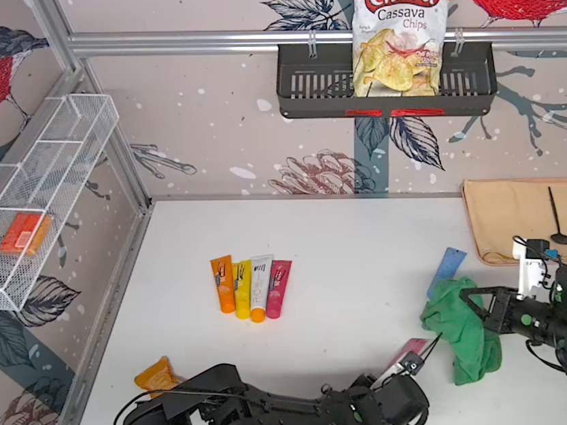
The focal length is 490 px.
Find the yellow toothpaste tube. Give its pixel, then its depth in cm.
(242, 270), 108.2 cm
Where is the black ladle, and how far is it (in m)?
(560, 238), 1.142 m
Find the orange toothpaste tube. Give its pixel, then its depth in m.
(223, 268), 1.087 m
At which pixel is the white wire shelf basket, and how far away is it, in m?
(67, 135), 0.912 m
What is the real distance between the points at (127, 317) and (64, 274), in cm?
14.7
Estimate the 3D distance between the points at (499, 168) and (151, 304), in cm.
87.5
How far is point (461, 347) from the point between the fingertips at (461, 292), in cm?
9.1
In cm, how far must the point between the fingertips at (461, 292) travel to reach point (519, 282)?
10.8
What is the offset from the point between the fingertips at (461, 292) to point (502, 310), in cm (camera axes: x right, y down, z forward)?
3.7, 1.5, -10.1
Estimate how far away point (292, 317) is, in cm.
100.5
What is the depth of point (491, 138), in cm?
118.3
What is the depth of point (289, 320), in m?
1.011
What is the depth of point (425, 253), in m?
1.118
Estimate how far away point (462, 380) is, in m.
0.890
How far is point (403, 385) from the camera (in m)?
0.690
